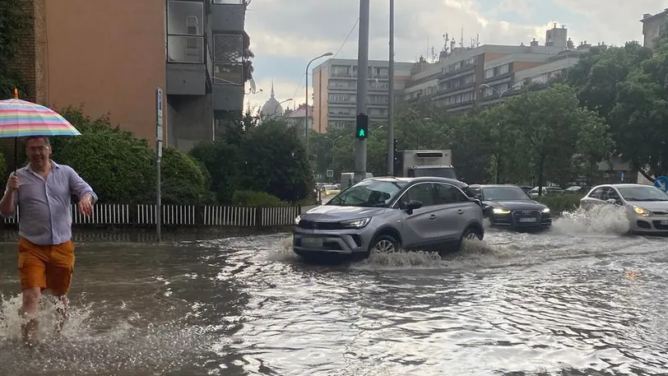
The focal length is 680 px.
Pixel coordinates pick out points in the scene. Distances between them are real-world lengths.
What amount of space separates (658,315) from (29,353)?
7.05 m

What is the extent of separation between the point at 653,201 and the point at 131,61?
16.8 metres

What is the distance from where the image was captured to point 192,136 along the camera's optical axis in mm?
27324

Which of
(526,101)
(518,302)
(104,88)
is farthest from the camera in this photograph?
(526,101)

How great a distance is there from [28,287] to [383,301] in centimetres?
443

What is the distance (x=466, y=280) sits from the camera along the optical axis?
10815mm

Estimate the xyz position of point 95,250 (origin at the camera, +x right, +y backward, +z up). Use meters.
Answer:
(-4.85, -13.70, -1.27)

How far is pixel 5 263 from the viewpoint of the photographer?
449 inches

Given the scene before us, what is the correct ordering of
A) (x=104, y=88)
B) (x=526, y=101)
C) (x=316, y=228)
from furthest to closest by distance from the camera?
(x=526, y=101), (x=104, y=88), (x=316, y=228)

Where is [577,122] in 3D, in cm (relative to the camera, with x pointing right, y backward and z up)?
(1258, -3543, 344)

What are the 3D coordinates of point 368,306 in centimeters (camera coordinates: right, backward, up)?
(43, -853, -146)

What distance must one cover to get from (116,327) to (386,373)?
3066mm

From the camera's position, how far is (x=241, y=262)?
41.0 ft

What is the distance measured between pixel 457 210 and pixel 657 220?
338 inches

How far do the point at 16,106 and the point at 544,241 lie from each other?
44.0ft

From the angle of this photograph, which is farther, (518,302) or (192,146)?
(192,146)

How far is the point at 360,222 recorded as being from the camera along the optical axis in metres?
11.7

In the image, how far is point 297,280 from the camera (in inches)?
413

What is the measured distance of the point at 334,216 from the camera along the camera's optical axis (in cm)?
1183

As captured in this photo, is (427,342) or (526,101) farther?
(526,101)

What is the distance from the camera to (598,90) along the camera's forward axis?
140 ft

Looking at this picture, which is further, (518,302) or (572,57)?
(572,57)

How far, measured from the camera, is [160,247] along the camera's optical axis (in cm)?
1459
